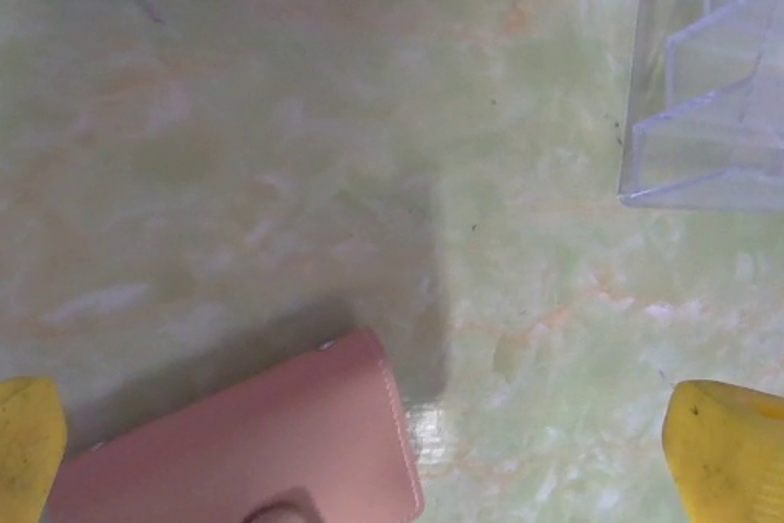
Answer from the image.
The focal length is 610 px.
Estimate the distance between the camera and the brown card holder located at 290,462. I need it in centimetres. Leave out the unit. 18.5
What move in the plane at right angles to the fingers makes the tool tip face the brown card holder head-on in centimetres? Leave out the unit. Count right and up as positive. -2.2, -9.2
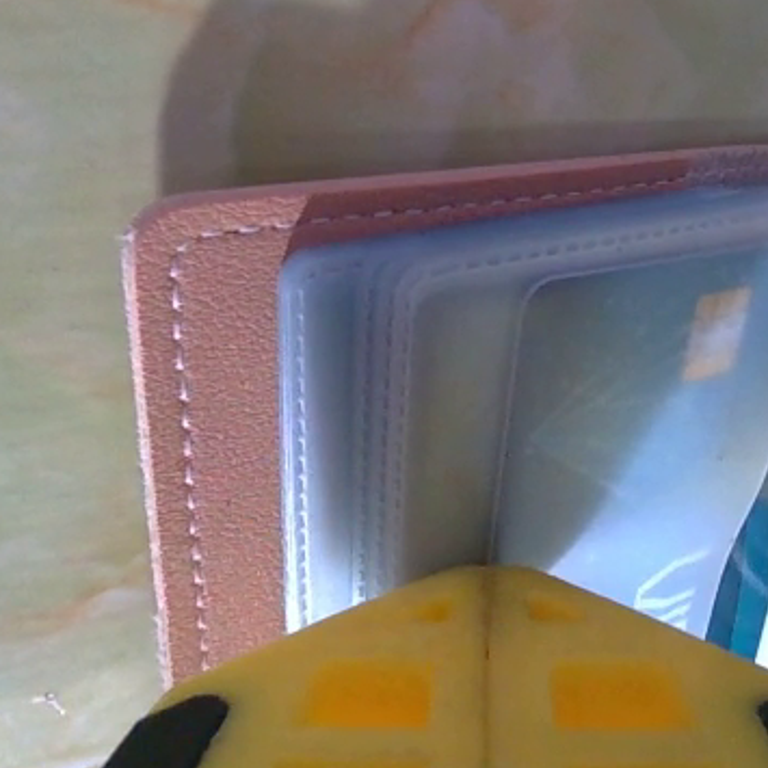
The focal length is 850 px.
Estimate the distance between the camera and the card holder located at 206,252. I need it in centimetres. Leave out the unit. 7.0
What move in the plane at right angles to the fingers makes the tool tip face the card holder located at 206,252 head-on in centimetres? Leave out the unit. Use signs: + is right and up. -2.3, 4.1
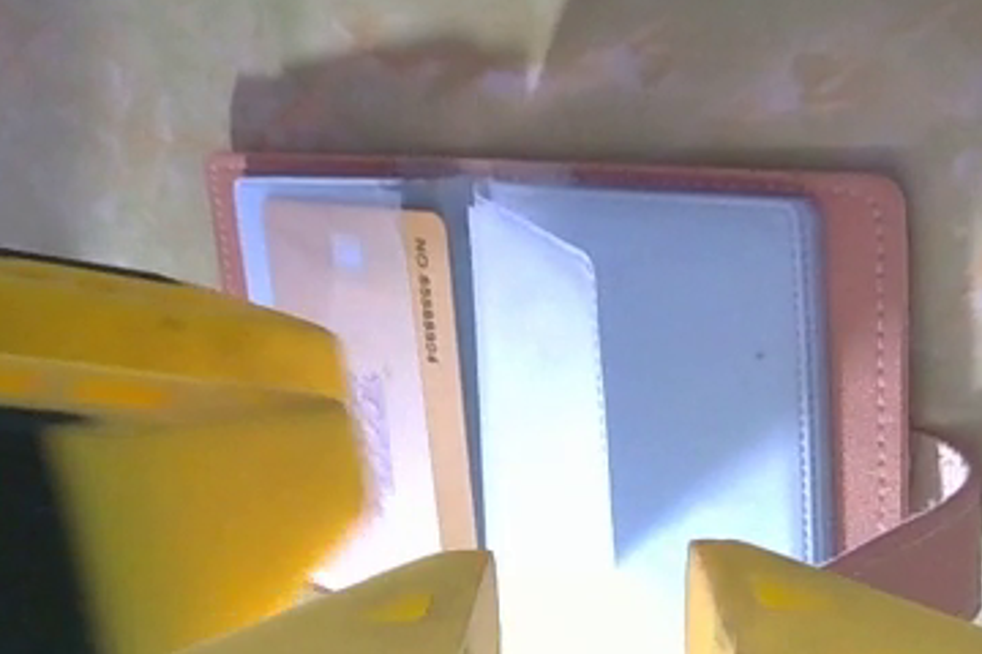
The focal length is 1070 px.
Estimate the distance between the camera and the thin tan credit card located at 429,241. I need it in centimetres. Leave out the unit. 20.1
